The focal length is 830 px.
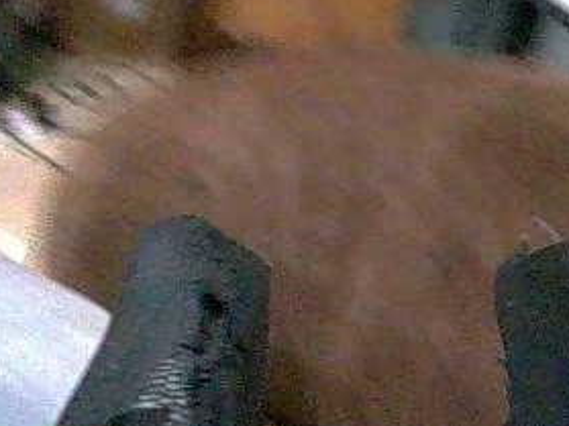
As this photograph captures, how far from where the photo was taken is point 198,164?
0.688 meters

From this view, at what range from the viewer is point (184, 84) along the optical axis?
0.709 m

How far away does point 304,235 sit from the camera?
0.676 m

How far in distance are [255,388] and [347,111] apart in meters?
0.603

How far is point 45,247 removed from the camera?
0.737 meters

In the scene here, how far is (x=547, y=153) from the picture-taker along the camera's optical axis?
583mm

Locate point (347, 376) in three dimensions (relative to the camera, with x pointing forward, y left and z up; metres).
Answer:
(0.674, -0.052, -0.133)

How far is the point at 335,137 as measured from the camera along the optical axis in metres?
0.664

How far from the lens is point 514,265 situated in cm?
10.4

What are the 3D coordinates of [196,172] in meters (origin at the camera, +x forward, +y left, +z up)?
(0.689, 0.073, 0.034)

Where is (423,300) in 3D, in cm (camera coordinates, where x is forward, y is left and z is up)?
(61.1, -10.3, -6.5)

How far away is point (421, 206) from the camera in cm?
62.6

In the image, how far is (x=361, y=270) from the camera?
656mm
